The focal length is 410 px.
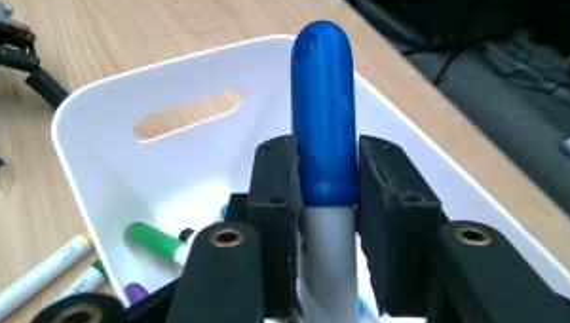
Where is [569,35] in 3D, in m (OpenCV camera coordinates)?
(1.325, -0.589, 1.863)

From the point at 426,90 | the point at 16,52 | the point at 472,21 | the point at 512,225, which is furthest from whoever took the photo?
the point at 472,21

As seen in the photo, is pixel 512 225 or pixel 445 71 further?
pixel 445 71

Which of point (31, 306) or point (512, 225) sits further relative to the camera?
point (31, 306)

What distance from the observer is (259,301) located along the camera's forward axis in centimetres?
5.7

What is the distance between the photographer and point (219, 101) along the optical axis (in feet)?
1.442

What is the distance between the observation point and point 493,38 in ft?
6.143

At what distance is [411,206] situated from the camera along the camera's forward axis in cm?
7.2

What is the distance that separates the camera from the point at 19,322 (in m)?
0.281

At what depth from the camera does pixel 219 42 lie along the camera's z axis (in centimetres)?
49.6

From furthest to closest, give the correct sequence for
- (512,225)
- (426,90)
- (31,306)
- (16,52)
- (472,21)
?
1. (472,21)
2. (426,90)
3. (16,52)
4. (31,306)
5. (512,225)

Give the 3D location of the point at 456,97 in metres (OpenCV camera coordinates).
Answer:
(0.678, -0.252, 1.604)

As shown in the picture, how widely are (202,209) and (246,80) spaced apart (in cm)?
12.1

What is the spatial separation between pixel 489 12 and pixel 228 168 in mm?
1645

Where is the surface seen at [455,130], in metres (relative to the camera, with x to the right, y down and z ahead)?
(0.199, -0.037, 0.477)

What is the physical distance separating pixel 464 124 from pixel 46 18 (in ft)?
1.647

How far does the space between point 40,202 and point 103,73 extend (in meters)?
0.159

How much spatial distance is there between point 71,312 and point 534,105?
193.6 cm

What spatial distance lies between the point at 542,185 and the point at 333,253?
1.553 metres

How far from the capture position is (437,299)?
71 millimetres

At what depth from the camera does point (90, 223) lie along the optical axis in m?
0.172

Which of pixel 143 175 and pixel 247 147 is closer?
pixel 143 175

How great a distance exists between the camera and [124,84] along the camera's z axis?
0.763ft
